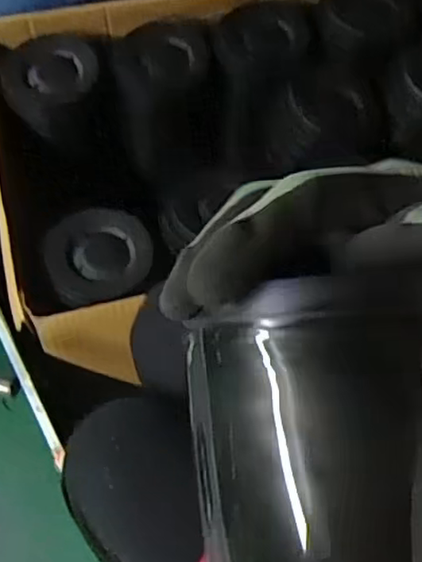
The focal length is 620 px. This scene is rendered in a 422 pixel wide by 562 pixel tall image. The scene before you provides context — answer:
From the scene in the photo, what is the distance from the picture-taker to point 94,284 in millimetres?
635

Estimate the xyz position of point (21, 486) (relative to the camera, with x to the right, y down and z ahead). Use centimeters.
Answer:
(-16.8, 18.3, 53.4)

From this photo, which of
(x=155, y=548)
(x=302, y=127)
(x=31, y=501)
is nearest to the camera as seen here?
(x=155, y=548)

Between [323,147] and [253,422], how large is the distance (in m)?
0.559

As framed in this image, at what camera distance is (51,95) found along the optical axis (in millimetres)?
743

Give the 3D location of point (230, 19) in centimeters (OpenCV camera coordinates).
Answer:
(2.6, -32.3, 81.3)

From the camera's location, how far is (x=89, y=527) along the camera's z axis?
1.505 ft

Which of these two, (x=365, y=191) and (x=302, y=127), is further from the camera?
(x=302, y=127)

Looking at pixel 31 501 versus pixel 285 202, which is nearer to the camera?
pixel 285 202

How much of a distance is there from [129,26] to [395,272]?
2.339 feet

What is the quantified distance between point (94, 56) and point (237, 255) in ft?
2.015

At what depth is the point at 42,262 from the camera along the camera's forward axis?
0.645 m

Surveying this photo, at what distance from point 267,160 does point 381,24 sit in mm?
228

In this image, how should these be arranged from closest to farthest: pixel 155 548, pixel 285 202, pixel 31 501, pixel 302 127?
pixel 285 202
pixel 155 548
pixel 31 501
pixel 302 127

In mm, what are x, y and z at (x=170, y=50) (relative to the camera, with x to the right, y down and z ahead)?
(-48, -272, 774)

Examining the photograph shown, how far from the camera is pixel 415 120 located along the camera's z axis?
78.9 cm

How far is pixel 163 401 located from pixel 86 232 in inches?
9.39

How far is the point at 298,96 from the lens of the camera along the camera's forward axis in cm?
78.7

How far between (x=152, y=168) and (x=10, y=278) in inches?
9.58

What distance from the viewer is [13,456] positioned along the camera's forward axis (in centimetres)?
54.2

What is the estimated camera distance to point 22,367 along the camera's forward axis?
0.581 meters

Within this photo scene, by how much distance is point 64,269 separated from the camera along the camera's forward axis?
64.3 cm
